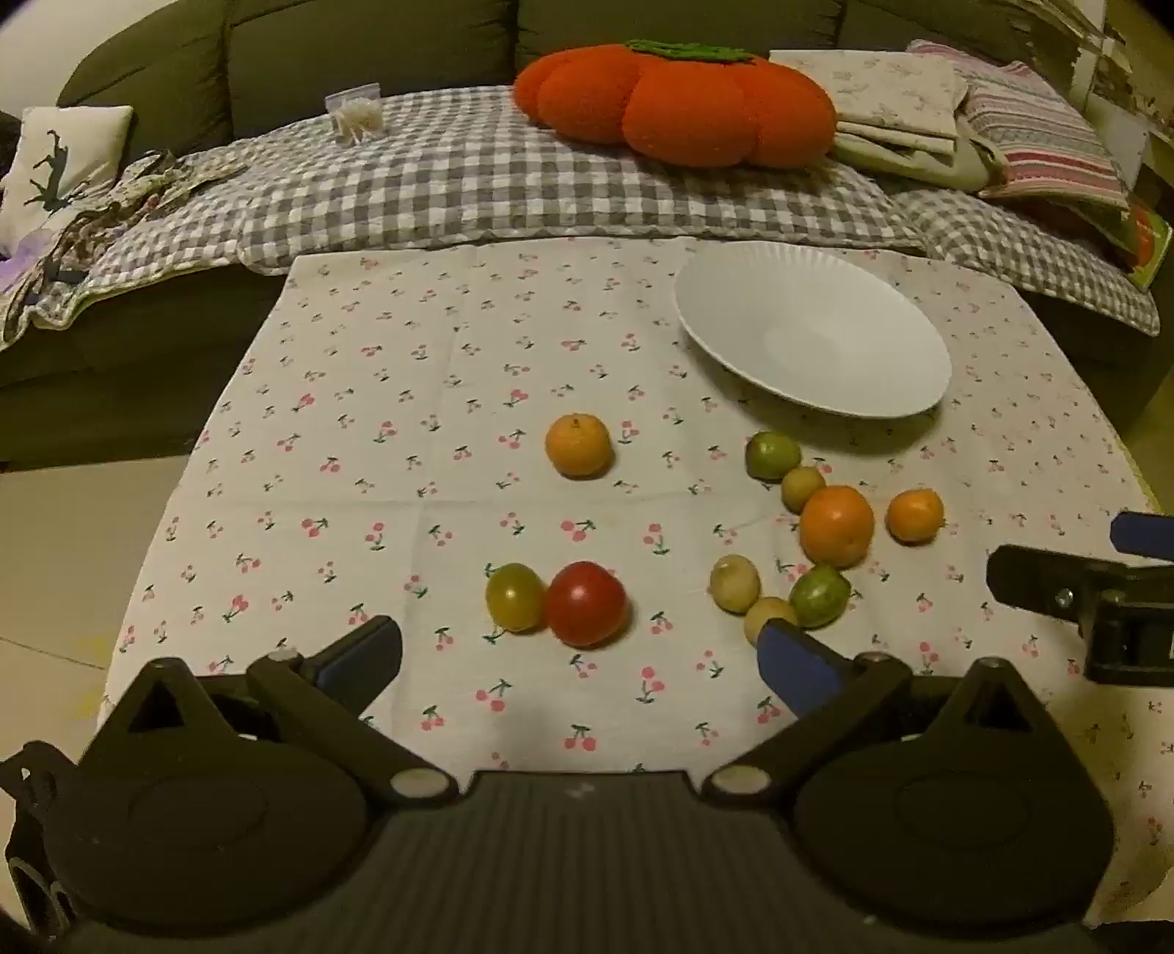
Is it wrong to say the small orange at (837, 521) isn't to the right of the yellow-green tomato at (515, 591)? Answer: yes
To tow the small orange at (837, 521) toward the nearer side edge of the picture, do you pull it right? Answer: yes
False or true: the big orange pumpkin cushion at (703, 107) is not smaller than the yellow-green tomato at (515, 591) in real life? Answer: true
